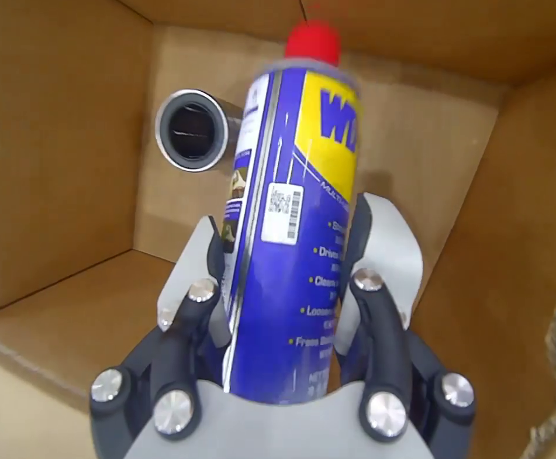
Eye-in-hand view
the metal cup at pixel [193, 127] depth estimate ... 18.7 centimeters
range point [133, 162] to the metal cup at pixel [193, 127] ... 10.5 centimeters
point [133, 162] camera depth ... 25.9 centimeters
